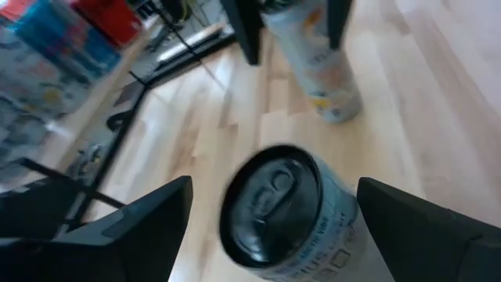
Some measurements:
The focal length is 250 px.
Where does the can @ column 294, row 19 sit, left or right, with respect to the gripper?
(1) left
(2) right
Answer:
2
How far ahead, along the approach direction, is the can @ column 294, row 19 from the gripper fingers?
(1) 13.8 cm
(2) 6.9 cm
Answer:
1
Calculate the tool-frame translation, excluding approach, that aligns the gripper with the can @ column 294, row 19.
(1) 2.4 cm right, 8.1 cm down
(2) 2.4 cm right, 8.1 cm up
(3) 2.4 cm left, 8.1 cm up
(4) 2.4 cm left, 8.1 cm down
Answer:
2
